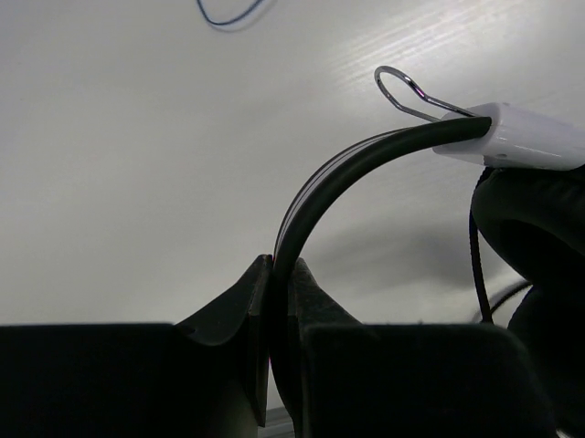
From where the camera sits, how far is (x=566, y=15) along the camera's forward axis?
252 mm

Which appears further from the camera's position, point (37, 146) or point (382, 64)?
point (37, 146)

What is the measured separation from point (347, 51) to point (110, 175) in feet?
0.772

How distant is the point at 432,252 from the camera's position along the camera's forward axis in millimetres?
286

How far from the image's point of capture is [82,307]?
0.347 meters

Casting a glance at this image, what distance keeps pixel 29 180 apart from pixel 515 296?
0.446 metres

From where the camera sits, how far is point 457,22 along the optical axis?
0.264 meters

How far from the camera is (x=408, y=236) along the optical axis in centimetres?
28.8

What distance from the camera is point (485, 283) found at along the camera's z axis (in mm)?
281

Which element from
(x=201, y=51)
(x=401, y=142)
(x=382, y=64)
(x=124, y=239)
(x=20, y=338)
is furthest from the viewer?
(x=124, y=239)

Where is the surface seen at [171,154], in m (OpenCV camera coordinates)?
(-0.109, -0.061, 0.315)

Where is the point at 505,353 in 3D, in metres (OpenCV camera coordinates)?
(0.019, 0.012, 0.033)

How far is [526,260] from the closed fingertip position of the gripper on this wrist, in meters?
0.109

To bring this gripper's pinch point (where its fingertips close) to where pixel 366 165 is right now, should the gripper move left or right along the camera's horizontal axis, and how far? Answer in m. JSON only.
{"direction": "right", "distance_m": 0.028}

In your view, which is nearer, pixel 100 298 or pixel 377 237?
pixel 377 237

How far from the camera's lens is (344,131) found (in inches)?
11.32

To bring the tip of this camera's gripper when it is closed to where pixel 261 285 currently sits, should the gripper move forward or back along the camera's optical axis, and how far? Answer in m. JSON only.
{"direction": "back", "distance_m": 0.041}

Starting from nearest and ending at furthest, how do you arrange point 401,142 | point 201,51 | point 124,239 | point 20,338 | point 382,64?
point 20,338, point 401,142, point 382,64, point 201,51, point 124,239

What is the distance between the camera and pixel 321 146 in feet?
0.957

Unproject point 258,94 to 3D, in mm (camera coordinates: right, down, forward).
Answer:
(-31, -108, 296)

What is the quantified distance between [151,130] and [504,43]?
29.1 cm

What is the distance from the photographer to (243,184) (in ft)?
1.006

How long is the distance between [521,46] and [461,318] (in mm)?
211

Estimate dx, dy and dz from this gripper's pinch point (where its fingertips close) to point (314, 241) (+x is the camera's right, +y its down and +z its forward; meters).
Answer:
(0.022, -0.002, 0.152)

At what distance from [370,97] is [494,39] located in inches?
3.83

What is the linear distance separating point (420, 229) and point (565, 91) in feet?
0.466

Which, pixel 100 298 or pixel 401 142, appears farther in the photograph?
pixel 100 298
